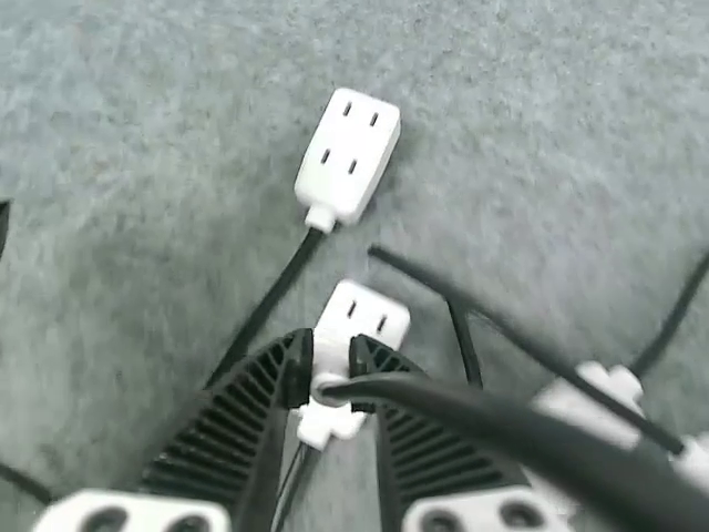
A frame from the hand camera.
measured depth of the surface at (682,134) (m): 0.22
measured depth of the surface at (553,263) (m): 0.21
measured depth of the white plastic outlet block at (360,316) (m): 0.20
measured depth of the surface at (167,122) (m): 0.24
